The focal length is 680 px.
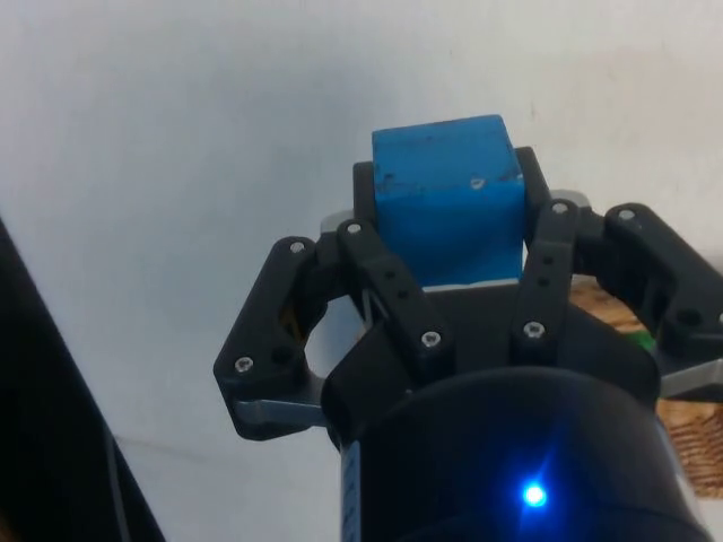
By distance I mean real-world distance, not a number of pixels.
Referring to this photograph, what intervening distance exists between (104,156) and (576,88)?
27.3 cm

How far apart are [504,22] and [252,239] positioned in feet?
0.666

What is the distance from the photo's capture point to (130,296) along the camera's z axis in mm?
486

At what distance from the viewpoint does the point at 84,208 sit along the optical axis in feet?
1.432

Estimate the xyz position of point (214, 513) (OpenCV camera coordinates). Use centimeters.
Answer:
(-14.5, 22.3, 67.1)

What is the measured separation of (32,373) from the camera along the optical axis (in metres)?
0.605

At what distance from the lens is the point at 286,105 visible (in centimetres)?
38.4

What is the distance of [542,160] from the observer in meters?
0.401

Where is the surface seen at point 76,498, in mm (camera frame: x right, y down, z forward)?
(-324, 242, 780)

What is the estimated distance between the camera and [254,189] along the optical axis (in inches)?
16.60

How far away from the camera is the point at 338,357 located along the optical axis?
0.517 metres

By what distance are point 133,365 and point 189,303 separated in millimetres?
86

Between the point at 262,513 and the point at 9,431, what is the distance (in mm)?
271

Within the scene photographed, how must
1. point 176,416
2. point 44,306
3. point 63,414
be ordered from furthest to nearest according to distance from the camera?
point 63,414
point 176,416
point 44,306

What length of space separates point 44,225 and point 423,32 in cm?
27.0

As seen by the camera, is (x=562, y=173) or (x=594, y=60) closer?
(x=594, y=60)

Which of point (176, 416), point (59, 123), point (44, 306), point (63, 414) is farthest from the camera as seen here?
point (63, 414)

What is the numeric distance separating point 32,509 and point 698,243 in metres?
0.749

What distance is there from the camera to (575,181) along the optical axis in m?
0.409

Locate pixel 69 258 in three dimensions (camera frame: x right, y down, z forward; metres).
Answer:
(-0.198, -0.017, 0.465)

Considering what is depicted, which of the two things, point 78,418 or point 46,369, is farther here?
point 78,418

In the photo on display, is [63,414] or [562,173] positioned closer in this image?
[562,173]

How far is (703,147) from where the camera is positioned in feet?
1.287
